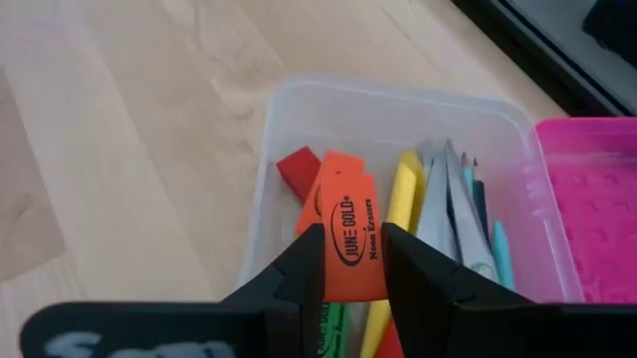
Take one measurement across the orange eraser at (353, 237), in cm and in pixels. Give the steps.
Actual span ~ 4.4 cm
Edge pixels: (351, 173), (355, 300)
Apparent span = sqrt((355 - 351)**2 + (300 - 173)**2) = 127 px
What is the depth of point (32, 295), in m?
0.13
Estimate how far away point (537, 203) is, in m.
0.15
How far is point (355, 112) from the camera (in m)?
0.19
